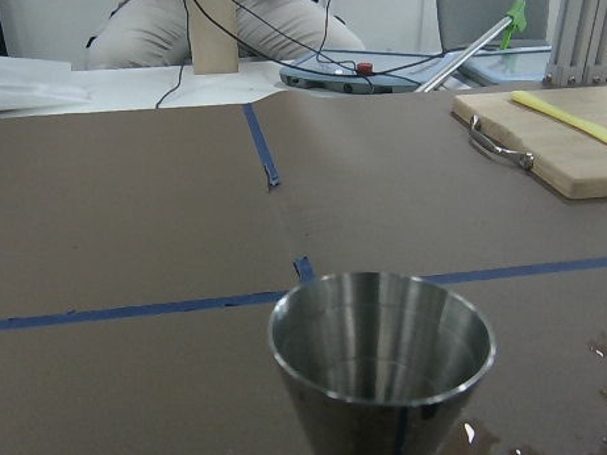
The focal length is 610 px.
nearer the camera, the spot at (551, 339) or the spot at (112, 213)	The spot at (551, 339)
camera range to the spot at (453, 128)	61.4 cm
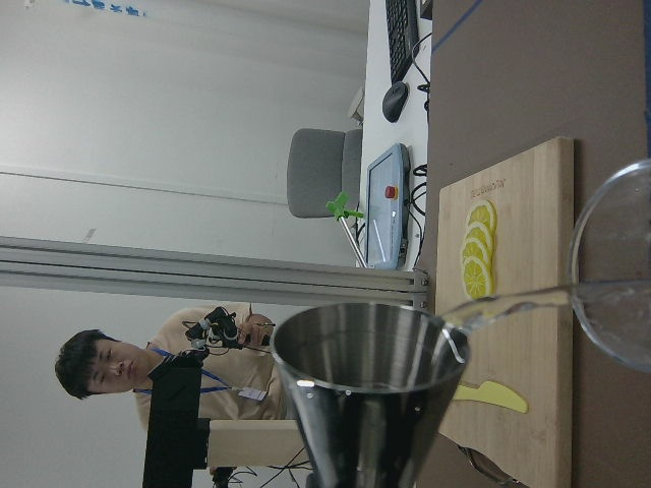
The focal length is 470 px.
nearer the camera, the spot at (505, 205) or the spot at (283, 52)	The spot at (505, 205)
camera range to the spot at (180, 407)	119.7 cm
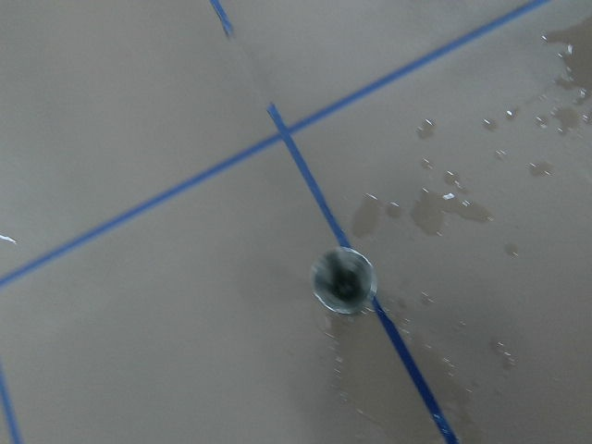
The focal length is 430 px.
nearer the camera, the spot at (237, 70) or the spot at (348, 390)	The spot at (348, 390)
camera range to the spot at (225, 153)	49.3 cm
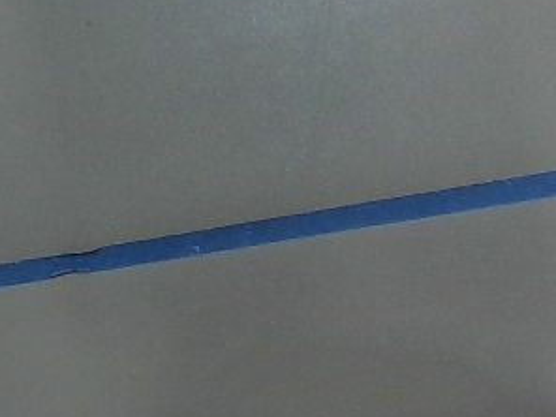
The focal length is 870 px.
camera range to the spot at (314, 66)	36.8 cm
